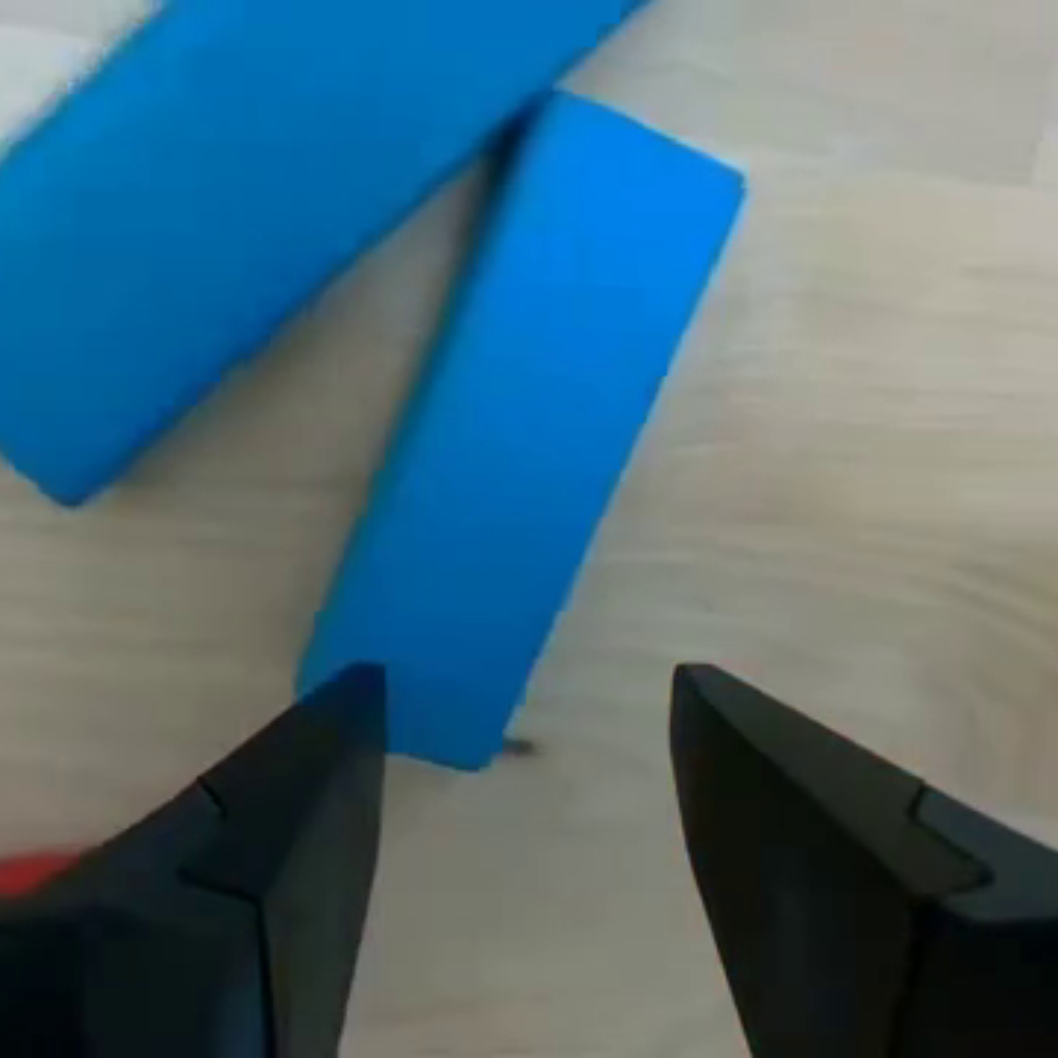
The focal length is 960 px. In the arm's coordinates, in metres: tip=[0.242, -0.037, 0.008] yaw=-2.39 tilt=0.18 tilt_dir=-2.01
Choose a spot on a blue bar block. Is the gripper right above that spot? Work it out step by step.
Blue bar block: pixel (618, 207)
Where the gripper would land: (517, 673)
Offset right in the image ≈ 0.010 m
Offset up in the image ≈ 0.053 m
Image right, in the arm's axes = (cos(yaw), sin(yaw)) = (cos(-2.39), sin(-2.39)) = (-0.731, -0.683)
Image up, in the arm's axes = (-sin(yaw), cos(yaw)) = (0.683, -0.731)
Move = offset right × image right + offset up × image up = 0.010 × (-0.731, -0.683) + 0.053 × (0.683, -0.731) = (0.029, -0.046) m
Target = tip + move = (0.242, -0.037) + (0.029, -0.046) = (0.271, -0.083) m
Distance to move = √(0.029² + (-0.046)²) = 0.054 m
Lined up (within 0.02 m)? 0.054 ≥ 0.02, so no
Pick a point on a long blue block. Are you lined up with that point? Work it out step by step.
Long blue block: pixel (271, 121)
Where the gripper would land: (517, 673)
Offset right in the image ≈ -0.027 m
Offset up in the image ≈ 0.061 m
Image right, in the arm's axes = (cos(yaw), sin(yaw)) = (cos(-2.39), sin(-2.39)) = (-0.731, -0.683)
Image up, in the arm's axes = (-sin(yaw), cos(yaw)) = (0.683, -0.731)
Move = offset right × image right + offset up × image up = -0.027 × (-0.731, -0.683) + 0.061 × (0.683, -0.731) = (0.061, -0.026) m
Target = tip + move = (0.242, -0.037) + (0.061, -0.026) = (0.303, -0.063) m
Distance to move = √(0.061² + (-0.026)²) = 0.066 m
Lined up (within 0.02 m)? 0.066 ≥ 0.02, so no
